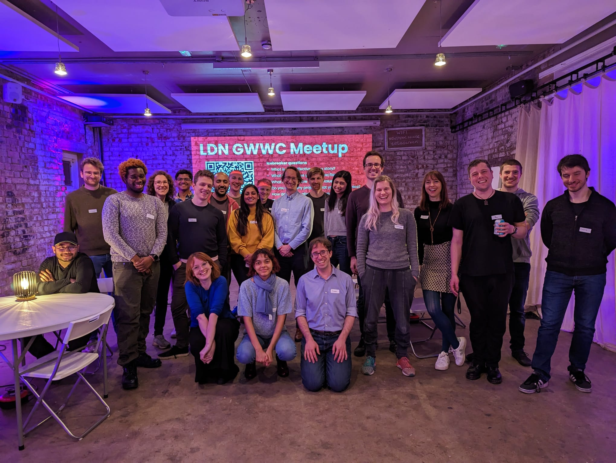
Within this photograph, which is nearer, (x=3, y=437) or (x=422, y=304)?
(x=3, y=437)

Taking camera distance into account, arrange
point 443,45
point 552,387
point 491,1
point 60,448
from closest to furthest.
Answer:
point 60,448 < point 552,387 < point 491,1 < point 443,45

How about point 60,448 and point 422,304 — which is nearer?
point 60,448

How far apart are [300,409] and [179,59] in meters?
5.06

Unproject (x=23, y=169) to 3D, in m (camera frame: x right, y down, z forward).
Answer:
(-4.48, -0.98, 5.52)

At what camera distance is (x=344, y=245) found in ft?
11.8

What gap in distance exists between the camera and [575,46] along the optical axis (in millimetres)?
4363

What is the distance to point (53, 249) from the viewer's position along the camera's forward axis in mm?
2688

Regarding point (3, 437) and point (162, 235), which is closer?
point (3, 437)

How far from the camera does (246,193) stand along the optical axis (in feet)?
11.0

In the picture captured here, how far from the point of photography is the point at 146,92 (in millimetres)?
6887

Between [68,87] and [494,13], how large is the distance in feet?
22.4

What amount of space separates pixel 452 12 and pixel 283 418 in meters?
4.63

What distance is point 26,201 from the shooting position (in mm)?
5527

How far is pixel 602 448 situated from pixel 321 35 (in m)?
4.26

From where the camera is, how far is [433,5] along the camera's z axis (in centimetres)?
389

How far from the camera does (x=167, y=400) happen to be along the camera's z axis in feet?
8.24

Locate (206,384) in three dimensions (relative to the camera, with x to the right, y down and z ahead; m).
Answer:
(-0.79, 1.20, 2.74)

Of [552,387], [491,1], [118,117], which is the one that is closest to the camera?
[552,387]

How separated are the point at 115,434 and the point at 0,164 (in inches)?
193

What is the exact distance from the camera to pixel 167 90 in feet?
22.0

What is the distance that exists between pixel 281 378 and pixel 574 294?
7.47ft

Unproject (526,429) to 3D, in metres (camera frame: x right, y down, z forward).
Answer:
(1.31, 1.19, 2.10)
